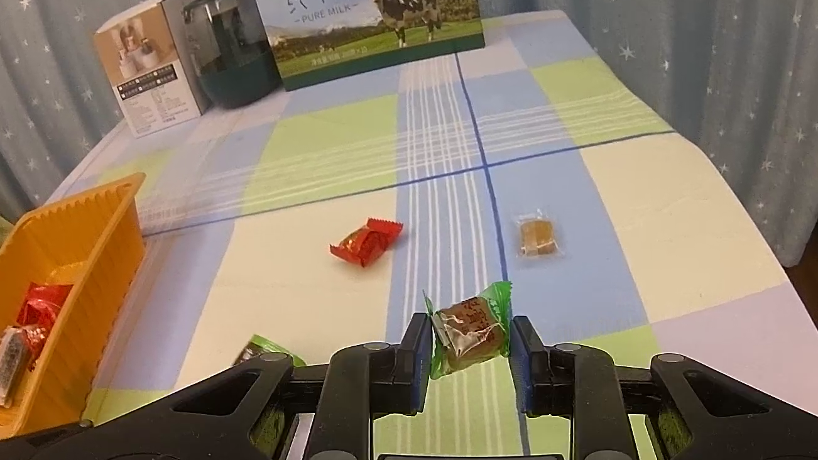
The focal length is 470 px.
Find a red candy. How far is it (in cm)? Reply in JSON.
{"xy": [361, 249], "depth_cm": 30.7}
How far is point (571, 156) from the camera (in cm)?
37.2
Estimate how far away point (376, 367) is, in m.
0.091
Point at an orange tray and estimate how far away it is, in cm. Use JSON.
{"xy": [85, 240], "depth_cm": 36.1}
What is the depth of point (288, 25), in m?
0.538
